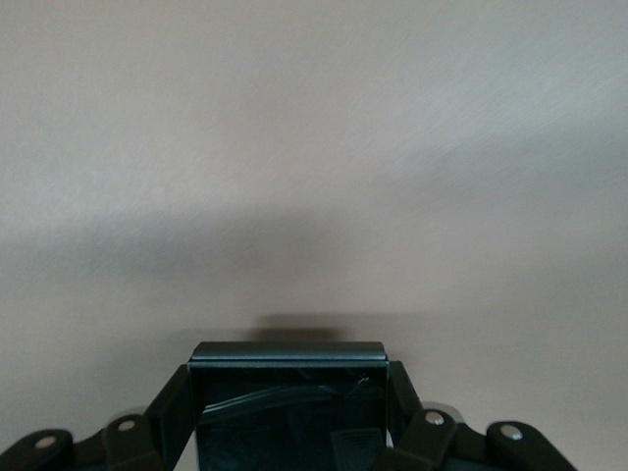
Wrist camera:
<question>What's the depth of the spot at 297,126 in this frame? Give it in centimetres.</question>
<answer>The spot at 297,126 sits about 16.9 centimetres away.</answer>
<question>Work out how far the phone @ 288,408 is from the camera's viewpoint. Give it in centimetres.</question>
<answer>Maybe 14.1 centimetres.</answer>
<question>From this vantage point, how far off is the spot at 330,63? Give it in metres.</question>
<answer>0.164 metres from the camera.</answer>
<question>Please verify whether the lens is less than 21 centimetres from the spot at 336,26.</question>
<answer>yes</answer>
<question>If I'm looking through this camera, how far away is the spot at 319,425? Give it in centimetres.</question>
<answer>Around 14.2 centimetres.</answer>
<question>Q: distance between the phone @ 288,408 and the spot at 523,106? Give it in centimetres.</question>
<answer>About 15.8 centimetres.</answer>
